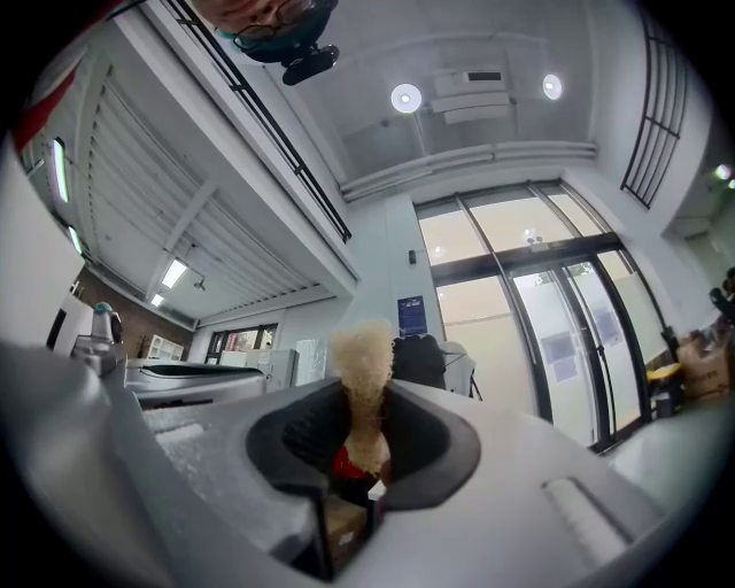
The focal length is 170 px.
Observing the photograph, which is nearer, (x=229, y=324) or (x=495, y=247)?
(x=495, y=247)

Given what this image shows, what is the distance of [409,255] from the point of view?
7.530ft

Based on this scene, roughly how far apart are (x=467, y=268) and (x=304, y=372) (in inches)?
95.69

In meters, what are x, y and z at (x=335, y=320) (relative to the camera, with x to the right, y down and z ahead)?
(-0.464, 0.376, 2.309)

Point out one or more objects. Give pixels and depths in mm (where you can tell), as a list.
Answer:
- sponge (361, 373): 83 mm
- glass doors (562, 334)

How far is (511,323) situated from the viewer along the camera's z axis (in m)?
1.724

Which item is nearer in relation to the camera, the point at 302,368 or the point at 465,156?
the point at 302,368

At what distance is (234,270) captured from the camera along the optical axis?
2334mm

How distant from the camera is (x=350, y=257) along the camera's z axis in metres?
2.313

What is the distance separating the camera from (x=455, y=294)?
2.241 meters

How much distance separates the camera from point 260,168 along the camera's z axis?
3.714 ft

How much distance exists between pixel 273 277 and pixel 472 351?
116.69 inches

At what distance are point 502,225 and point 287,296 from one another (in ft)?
12.798

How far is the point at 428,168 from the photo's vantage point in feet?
9.529

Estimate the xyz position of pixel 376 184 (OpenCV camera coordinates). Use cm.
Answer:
(13.1, -230.5, 327.6)

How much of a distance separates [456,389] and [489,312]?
3.972ft

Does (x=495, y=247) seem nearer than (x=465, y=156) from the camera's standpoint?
Yes

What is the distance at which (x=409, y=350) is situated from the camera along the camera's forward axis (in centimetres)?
133.5
